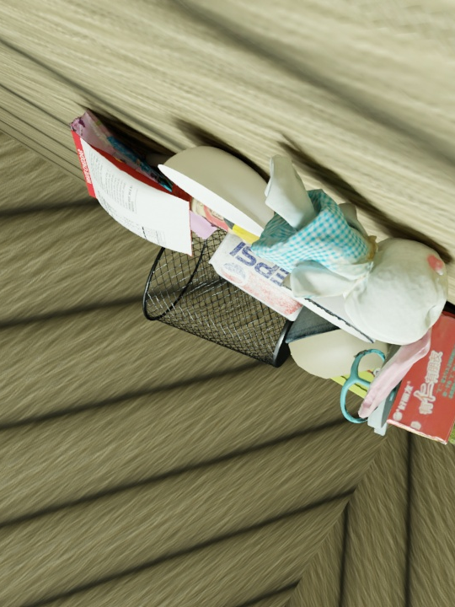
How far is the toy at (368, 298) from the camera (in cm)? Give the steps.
Opposite edges: (271, 157), (409, 368)
Real span ≈ 17.7 cm
Apparent span = sqrt((409 - 271)^2 + (368 - 157)^2) = 252 px
Focal length ≈ 770 px
Distance from the camera = focal length * real span / apparent span = 770 * 17.7 / 252 = 54.1 cm
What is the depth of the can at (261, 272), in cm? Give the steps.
Opposite edges: (216, 249), (302, 307)
Real span ≈ 13.3 cm
Apparent span = sqrt((302 - 216)^2 + (307 - 249)^2) = 104 px
Distance from the camera = focal length * real span / apparent span = 770 * 13.3 / 104 = 98.5 cm
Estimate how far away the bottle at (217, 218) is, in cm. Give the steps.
Opposite edges: (189, 198), (257, 239)
Real span ≈ 8.4 cm
Apparent span = sqrt((257 - 189)^2 + (239 - 198)^2) = 79 px
Distance from the camera = focal length * real span / apparent span = 770 * 8.4 / 79 = 81.9 cm
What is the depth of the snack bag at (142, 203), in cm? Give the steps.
Opposite edges: (80, 138), (191, 254)
Real span ≈ 17.6 cm
Apparent span = sqrt((191 - 80)^2 + (254 - 138)^2) = 161 px
Distance from the camera = focal length * real span / apparent span = 770 * 17.6 / 161 = 84.2 cm
